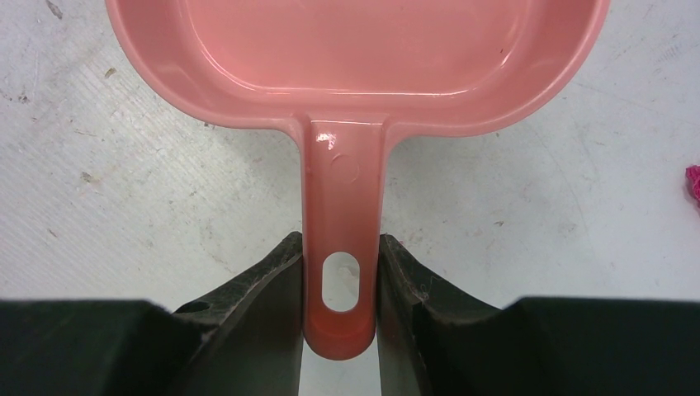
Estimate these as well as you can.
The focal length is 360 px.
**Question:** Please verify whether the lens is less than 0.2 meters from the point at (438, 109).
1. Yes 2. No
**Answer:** 1

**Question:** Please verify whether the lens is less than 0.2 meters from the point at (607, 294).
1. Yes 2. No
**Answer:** 2

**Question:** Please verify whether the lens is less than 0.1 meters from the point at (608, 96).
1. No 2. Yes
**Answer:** 1

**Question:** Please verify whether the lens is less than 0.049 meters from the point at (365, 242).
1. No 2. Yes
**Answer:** 1

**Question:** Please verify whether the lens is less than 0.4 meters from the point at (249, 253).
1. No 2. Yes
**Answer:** 2

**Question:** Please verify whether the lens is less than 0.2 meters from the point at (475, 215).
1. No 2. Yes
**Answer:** 1

